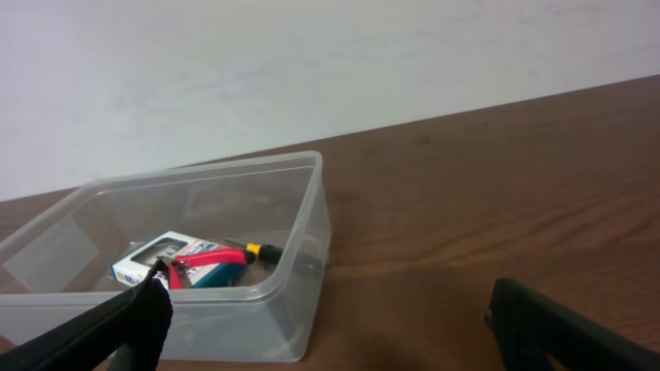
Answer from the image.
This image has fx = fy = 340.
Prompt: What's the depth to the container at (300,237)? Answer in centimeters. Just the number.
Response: 24.5

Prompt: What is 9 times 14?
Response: 9 times 14 is 126.

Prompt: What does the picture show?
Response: A clear plastic bin holding a few small items sits on a dark wooden table in front of a white wall, with dark gripper fingers at the bottom edge.

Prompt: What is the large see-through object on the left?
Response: It is a clear plastic bin.

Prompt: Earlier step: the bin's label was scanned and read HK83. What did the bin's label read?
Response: The bin's label read HK83.

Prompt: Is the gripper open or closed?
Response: Open

